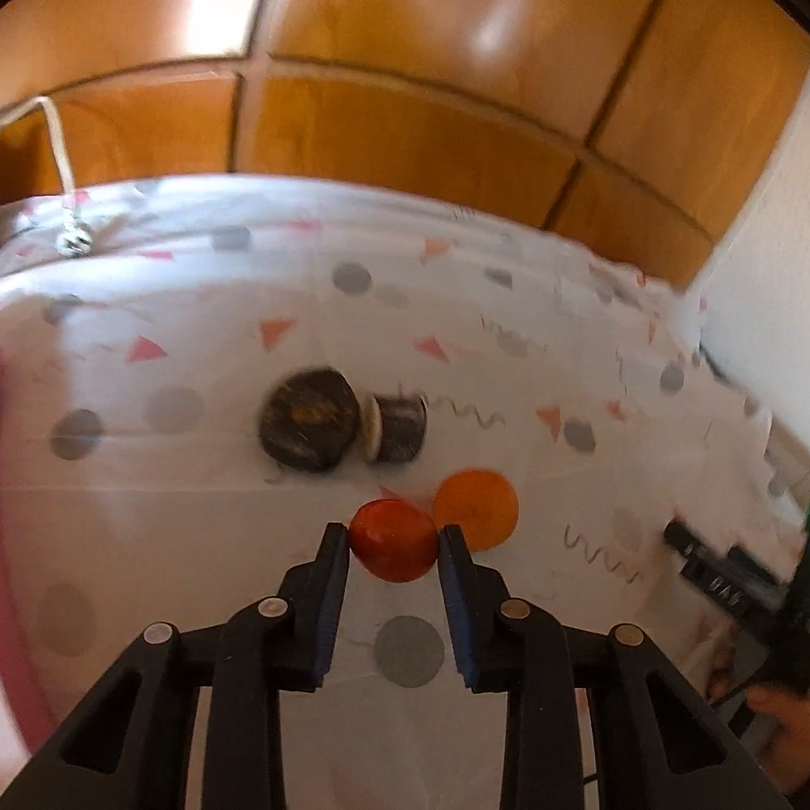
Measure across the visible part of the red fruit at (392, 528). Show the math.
True size ≈ 2.7 cm
Edge pixels: (392, 497), (392, 582)
Size in the image = 582 - 497 = 85 px
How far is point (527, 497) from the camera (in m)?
0.202
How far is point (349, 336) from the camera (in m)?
0.238
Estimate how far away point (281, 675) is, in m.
0.061
